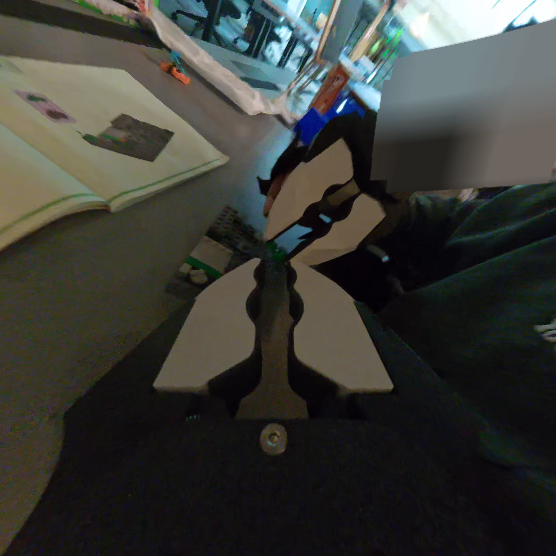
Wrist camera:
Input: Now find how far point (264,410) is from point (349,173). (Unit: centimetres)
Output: 18.5 centimetres
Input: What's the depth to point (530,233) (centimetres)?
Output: 23.5 centimetres
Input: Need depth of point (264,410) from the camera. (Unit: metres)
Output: 0.177 metres
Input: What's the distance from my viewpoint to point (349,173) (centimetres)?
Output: 16.5 centimetres
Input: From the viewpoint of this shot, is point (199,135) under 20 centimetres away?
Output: no
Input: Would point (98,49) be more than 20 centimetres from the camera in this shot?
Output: yes
